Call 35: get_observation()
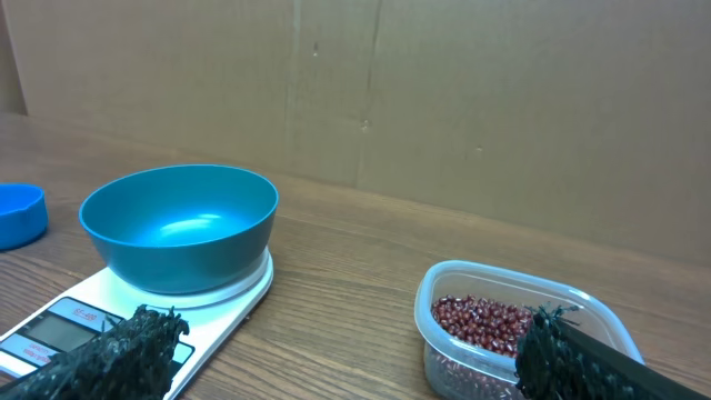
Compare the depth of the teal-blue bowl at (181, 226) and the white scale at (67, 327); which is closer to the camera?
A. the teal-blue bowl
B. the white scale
B
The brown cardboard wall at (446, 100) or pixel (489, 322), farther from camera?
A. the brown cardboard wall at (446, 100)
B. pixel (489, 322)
A
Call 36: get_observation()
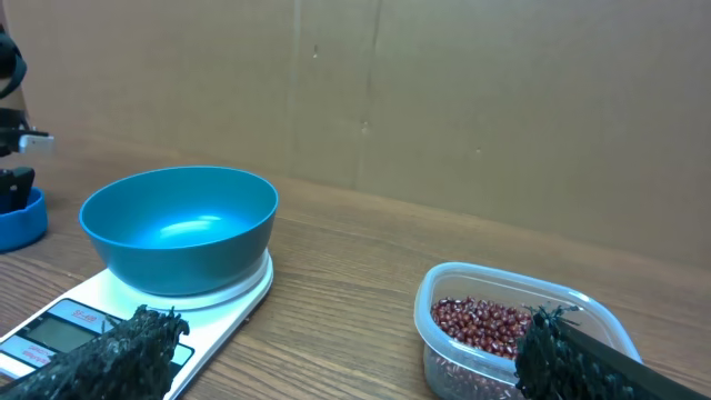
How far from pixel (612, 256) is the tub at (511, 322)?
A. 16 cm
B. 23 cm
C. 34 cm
C
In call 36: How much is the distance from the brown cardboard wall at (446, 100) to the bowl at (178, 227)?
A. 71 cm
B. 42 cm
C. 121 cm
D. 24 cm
B
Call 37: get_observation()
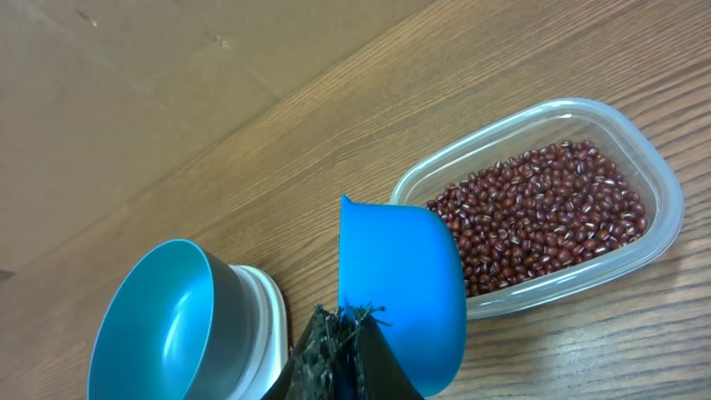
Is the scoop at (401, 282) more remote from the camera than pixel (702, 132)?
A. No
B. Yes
A
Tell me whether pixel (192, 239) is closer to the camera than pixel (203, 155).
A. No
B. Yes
B
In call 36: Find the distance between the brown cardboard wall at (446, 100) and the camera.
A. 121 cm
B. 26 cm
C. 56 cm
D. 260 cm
C
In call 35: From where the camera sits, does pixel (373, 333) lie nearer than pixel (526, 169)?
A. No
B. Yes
B
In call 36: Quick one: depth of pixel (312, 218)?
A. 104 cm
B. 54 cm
B
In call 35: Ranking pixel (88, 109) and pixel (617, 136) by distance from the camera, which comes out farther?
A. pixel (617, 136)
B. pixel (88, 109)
B
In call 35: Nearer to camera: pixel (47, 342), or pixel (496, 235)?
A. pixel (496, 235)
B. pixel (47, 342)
B
